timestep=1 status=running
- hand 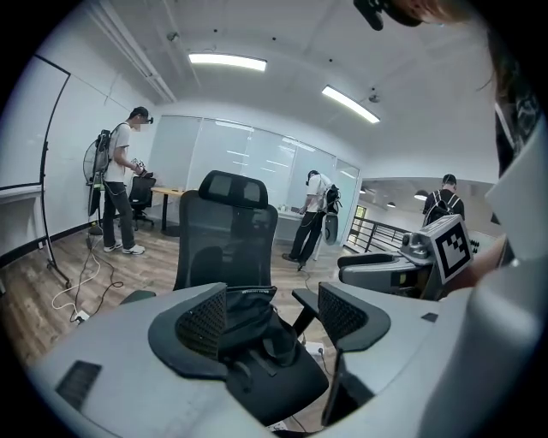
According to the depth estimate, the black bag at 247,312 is 37 cm from the camera.
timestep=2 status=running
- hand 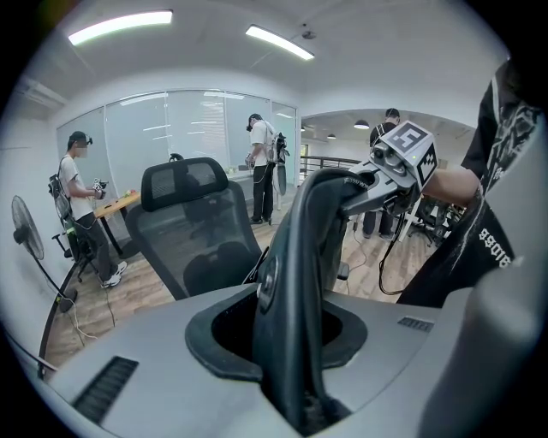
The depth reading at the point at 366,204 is 18 cm.
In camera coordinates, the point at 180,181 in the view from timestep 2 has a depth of 45 cm.
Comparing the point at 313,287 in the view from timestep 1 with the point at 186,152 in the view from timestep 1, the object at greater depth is the point at 186,152 in the view from timestep 1.
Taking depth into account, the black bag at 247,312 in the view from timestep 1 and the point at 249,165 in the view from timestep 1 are 273 cm apart.
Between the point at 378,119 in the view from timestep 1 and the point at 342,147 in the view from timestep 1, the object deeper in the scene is the point at 342,147 in the view from timestep 1.
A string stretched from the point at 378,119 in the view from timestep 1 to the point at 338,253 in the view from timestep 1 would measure 301 cm.
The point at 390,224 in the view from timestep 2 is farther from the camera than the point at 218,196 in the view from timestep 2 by 95 cm.
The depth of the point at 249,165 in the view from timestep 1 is 263 cm.
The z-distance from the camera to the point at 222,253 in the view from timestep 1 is 57 cm.
